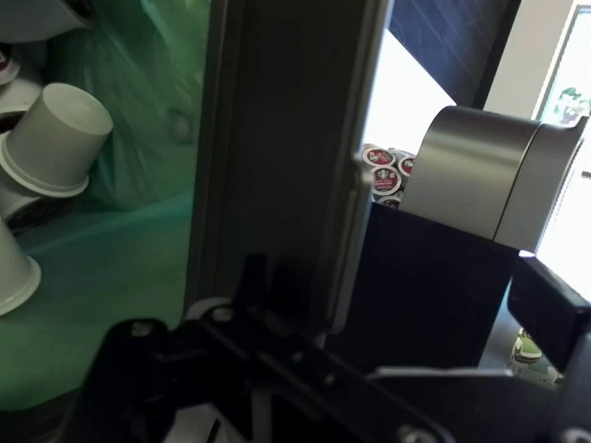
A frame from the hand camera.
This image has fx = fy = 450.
What distance separates the spot at (12, 159) from the camera? The camera depth at the spot at (12, 159) is 242 mm.
camera to the spot at (212, 216) distance pls Relative to the camera, the spot at (212, 216) sits at a depth of 217 mm.
How far back from the lens is the spot at (561, 111)? The range from the camera to the spot at (561, 111) is 3352 mm.
How far is the spot at (565, 27) from me, looking through this camera? The z-distance from the camera to the spot at (565, 27) is 3217 mm.
